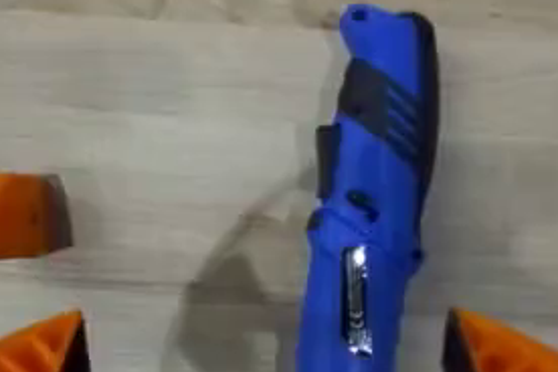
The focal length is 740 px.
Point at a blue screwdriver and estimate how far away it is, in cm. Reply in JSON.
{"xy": [375, 144], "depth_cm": 32.6}
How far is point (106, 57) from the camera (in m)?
0.37
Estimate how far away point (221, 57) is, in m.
0.36
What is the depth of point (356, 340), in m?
0.33
